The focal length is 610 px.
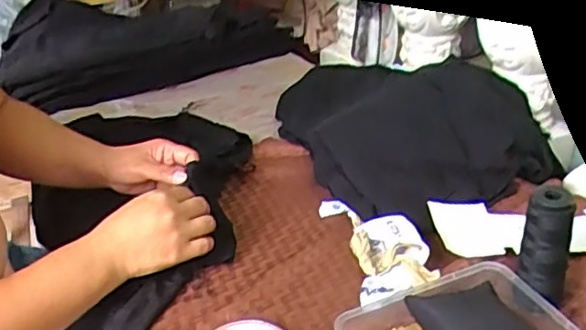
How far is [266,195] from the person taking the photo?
2.465ft

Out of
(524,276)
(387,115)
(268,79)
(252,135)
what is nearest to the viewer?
(524,276)

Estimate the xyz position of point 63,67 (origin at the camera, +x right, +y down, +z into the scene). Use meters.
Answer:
(-0.383, -0.163, 1.021)

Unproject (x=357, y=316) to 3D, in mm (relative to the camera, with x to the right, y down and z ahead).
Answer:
(56, 132, 532)

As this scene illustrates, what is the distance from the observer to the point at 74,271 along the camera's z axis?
0.542 metres

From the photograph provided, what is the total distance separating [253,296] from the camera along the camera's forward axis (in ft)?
1.908

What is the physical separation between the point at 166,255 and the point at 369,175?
241mm

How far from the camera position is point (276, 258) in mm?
633

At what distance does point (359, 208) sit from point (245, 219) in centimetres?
13.7

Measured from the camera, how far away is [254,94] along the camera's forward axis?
1.027m

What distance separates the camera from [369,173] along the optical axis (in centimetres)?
68.0

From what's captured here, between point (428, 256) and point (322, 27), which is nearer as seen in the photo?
point (428, 256)

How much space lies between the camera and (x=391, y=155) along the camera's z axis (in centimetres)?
70.6

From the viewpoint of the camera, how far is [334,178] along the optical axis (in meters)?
0.702

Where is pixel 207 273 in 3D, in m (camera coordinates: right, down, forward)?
(-0.086, 0.110, 0.618)

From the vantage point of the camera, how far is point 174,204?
1.935 ft

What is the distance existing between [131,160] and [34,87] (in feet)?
1.404

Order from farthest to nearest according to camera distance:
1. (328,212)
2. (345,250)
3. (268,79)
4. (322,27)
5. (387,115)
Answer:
(322,27)
(268,79)
(387,115)
(328,212)
(345,250)

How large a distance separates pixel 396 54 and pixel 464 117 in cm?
35.2

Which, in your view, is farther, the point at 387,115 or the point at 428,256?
the point at 387,115

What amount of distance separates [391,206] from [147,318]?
0.911ft

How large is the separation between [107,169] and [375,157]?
1.010ft

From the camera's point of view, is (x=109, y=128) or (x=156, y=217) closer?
(x=156, y=217)
